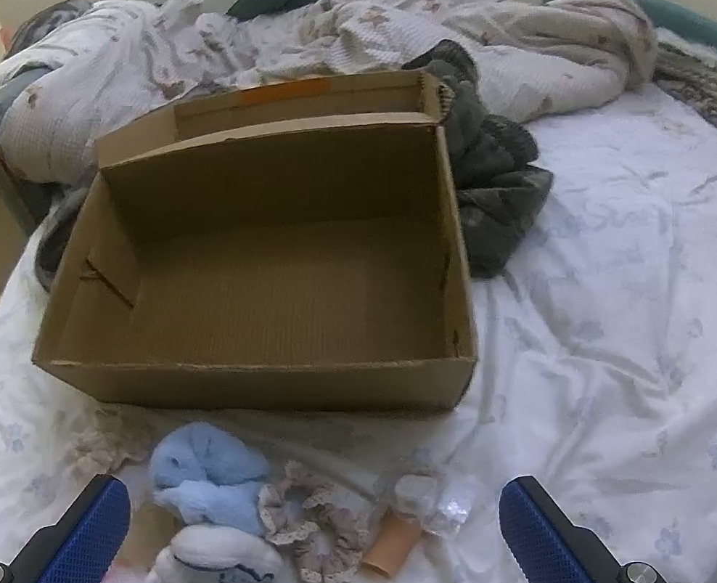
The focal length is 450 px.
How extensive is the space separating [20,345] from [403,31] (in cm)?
62.2

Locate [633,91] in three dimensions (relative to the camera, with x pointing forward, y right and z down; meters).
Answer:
(0.761, 0.596, -0.449)

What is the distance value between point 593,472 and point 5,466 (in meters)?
0.464

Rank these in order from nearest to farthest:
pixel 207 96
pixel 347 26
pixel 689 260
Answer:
1. pixel 689 260
2. pixel 207 96
3. pixel 347 26

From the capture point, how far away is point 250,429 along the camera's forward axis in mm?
291

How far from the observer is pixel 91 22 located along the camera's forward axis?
830 mm

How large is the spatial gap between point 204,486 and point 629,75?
1.005 meters

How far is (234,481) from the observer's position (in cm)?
23.7

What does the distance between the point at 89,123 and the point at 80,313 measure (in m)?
0.377

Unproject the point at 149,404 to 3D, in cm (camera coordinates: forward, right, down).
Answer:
(30.2, -15.7, 8.2)

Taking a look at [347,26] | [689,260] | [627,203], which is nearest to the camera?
[689,260]

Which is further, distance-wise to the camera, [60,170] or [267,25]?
[267,25]

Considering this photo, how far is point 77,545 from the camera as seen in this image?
68 millimetres

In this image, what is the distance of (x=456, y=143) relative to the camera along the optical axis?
0.386 meters

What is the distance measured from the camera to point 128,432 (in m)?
0.287

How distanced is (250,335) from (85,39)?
36.15 inches

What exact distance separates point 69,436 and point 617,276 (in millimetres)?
498

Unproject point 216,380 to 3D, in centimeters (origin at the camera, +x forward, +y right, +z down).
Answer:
(24.6, -8.2, 5.1)

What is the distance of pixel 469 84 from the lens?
39.6 centimetres

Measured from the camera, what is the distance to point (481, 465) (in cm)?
26.2

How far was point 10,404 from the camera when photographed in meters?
0.319

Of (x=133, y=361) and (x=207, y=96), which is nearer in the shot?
(x=133, y=361)

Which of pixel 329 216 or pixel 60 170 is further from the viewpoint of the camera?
pixel 60 170
